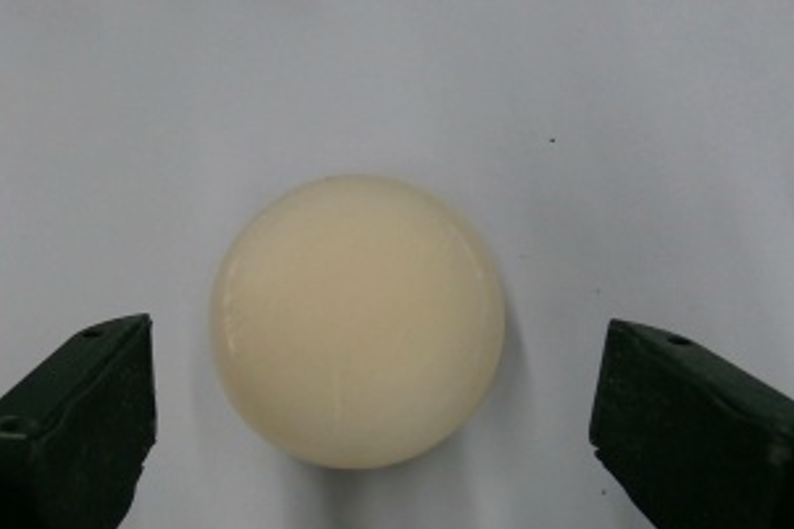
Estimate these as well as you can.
Is the round cream soap more than 0.1 m in width? Return a boolean.
false

What is the distance between the camera and the round cream soap? (in metres)
0.118 m

